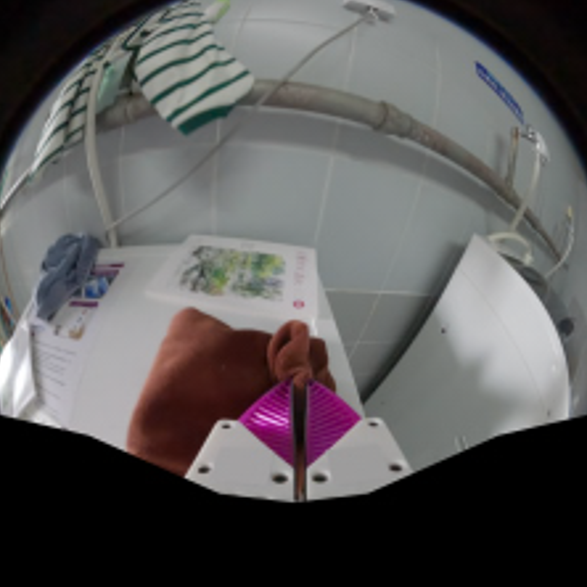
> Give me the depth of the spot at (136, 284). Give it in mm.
Roughly 296 mm.
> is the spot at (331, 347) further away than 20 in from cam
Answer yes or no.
No.
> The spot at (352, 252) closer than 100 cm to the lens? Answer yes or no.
Yes.
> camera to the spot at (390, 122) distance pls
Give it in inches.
Roughly 9.5 in.
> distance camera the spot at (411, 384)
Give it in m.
Roughly 0.560 m.
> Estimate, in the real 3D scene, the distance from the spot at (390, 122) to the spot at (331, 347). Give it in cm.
Roughly 32.2 cm.
